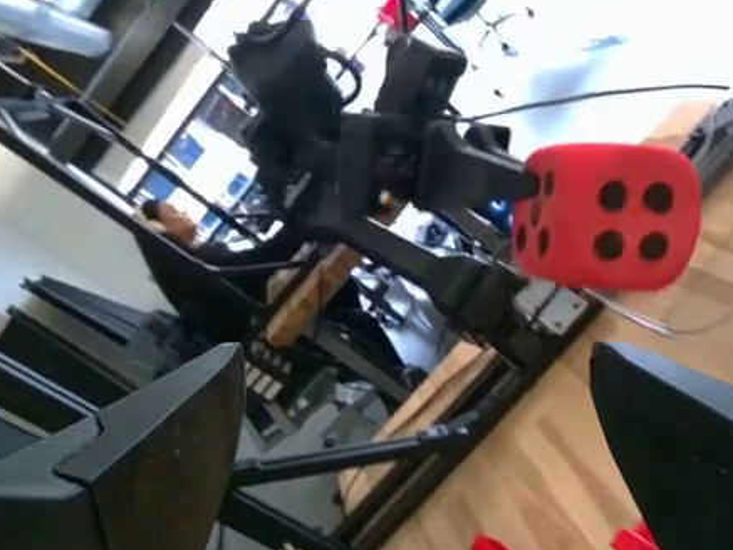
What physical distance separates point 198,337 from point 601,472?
162.0cm

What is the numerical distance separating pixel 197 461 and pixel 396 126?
292mm

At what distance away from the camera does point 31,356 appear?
11.813ft

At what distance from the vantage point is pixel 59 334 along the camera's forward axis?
372.6 centimetres

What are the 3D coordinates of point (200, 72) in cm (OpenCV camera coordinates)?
(-132.7, -162.0, 440.0)

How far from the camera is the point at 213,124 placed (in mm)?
4472

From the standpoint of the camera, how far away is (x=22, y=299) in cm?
371.6

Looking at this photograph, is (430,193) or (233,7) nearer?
(430,193)

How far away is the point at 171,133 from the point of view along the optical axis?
14.814 feet

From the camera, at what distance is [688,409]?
7.7cm

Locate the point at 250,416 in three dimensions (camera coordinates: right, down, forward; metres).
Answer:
(-0.414, 0.509, 1.966)

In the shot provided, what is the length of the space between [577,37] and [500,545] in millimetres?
3710

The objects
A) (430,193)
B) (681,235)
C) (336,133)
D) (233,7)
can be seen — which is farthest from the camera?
(233,7)

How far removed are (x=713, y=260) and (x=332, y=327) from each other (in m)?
1.38

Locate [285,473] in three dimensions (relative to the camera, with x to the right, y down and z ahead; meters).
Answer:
(-0.092, 0.228, 0.626)

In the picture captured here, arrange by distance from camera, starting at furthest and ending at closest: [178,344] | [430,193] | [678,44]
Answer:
[678,44] → [178,344] → [430,193]

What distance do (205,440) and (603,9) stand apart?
410.1 cm

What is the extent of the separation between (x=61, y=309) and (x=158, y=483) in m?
4.23

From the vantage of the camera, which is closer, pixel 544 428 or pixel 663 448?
pixel 663 448

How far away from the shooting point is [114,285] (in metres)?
4.51

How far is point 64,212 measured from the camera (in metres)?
4.37

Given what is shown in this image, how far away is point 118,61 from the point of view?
14.175ft

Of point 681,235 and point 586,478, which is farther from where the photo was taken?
point 586,478
